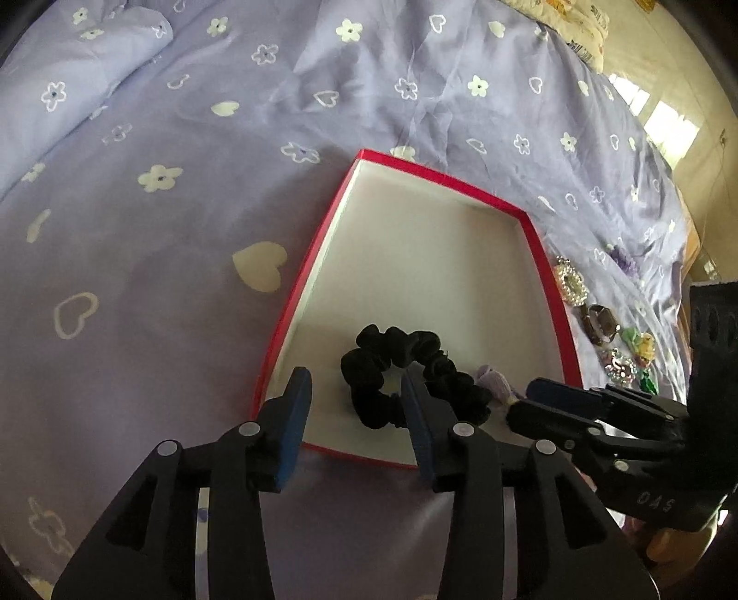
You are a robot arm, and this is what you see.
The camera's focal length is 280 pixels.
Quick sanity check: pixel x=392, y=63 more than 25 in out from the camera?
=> No
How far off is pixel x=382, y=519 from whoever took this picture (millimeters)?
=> 106 mm
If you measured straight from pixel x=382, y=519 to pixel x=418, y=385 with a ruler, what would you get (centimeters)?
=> 7.1 cm
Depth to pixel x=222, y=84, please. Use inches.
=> 11.3 in
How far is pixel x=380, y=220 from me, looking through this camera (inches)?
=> 9.7 in
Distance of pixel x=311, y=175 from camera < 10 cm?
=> No
